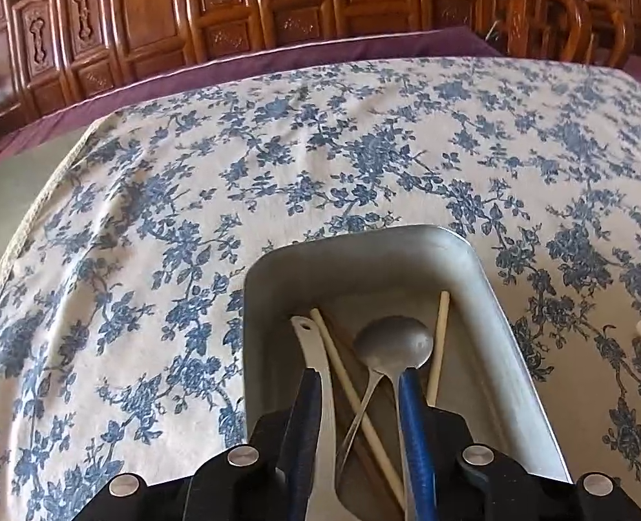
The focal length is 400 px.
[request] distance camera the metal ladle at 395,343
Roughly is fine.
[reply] Approximately 226 millimetres
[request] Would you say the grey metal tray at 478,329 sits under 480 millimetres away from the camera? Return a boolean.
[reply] True
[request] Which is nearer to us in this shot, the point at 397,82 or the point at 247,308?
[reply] The point at 247,308
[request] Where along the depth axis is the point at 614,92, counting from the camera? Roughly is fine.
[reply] Approximately 474 millimetres
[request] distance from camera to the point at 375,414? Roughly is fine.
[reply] Approximately 199 millimetres
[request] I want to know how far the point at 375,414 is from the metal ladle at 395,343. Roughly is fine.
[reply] Approximately 45 millimetres
